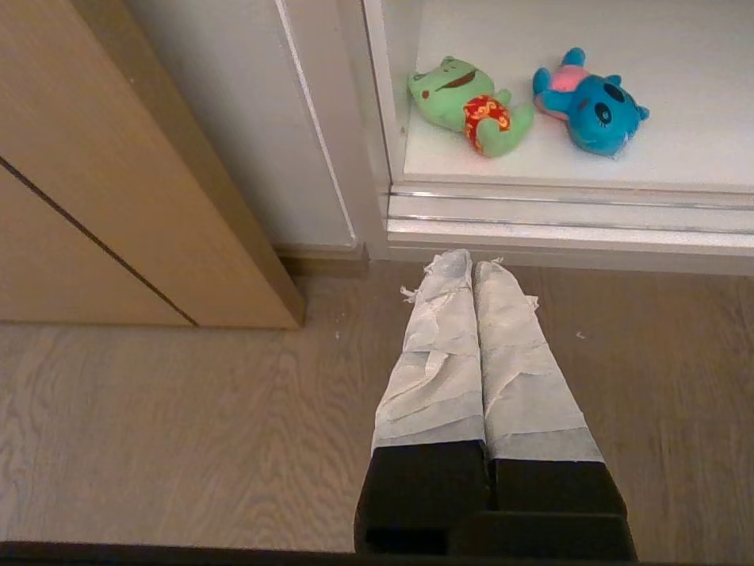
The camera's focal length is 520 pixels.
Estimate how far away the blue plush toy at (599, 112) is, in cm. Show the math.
Physical span ≈ 15.1 cm
Endpoints: (556, 71), (629, 140)
Span in the image = √((629 − 556)² + (140 − 71)²) = 100 px
Distance = focal length × physical span ÷ span in the image = 520 × 15.1 ÷ 100 = 78.5 cm
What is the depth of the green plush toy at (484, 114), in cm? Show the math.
Physical span ≈ 18.3 cm
Endpoints: (419, 73), (522, 138)
Span in the image = √((522 − 419)² + (138 − 73)²) = 122 px
Distance = focal length × physical span ÷ span in the image = 520 × 18.3 ÷ 122 = 78.0 cm
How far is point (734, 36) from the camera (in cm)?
88.4
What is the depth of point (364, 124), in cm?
56.5
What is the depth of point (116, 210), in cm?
49.3
